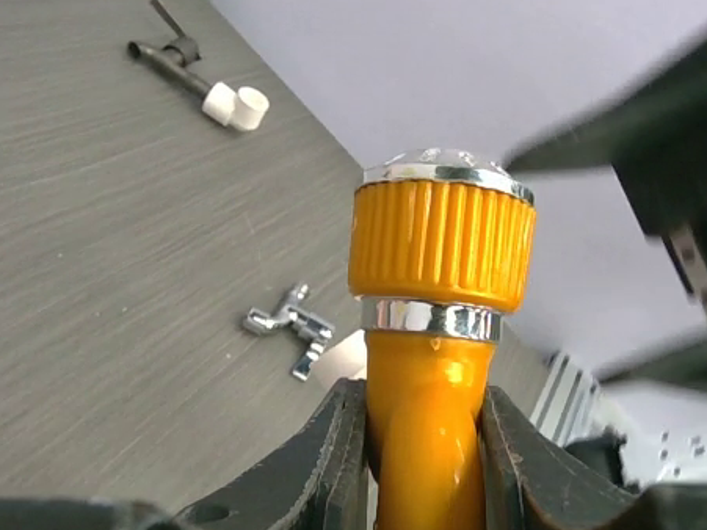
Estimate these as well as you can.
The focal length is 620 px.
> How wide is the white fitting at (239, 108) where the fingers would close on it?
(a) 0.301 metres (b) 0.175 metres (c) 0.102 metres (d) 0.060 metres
d
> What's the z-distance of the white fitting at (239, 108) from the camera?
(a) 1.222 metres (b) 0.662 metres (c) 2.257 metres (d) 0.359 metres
b
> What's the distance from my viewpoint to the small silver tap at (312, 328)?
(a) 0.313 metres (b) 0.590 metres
b
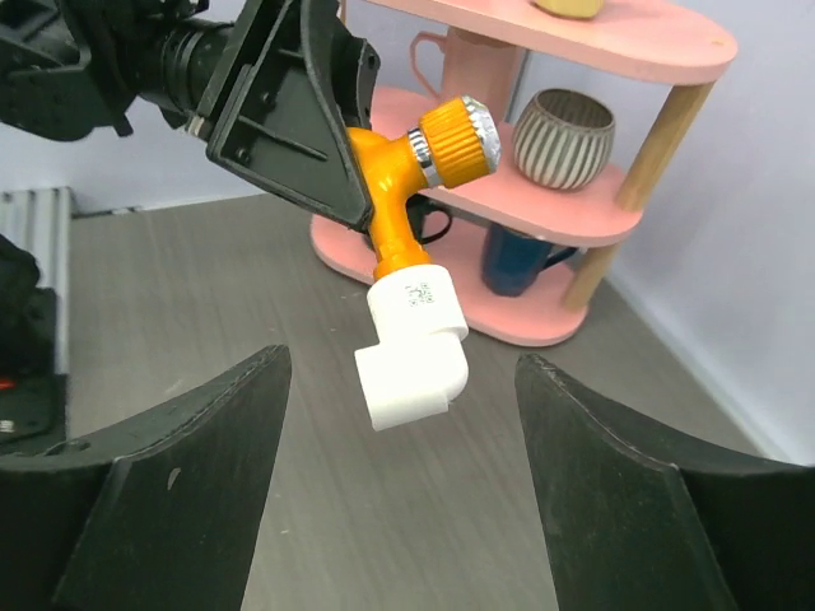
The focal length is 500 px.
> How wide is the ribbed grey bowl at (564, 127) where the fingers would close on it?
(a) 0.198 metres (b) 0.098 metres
b
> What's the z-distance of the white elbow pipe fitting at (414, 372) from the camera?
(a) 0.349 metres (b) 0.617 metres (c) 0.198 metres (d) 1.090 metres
c
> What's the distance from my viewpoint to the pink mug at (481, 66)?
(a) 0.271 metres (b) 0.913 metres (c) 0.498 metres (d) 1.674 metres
c
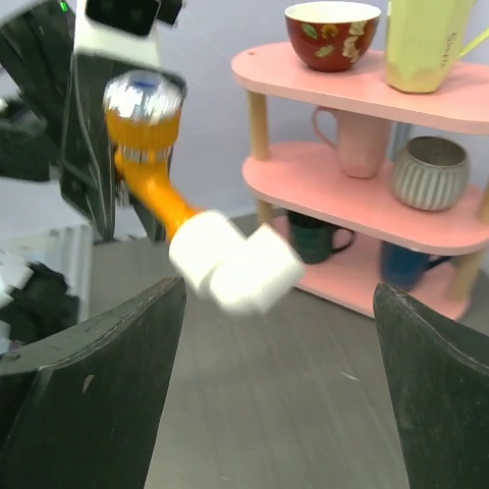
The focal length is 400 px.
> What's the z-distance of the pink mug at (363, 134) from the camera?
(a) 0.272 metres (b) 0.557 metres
b
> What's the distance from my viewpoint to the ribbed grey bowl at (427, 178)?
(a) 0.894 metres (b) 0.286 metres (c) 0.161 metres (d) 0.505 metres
d
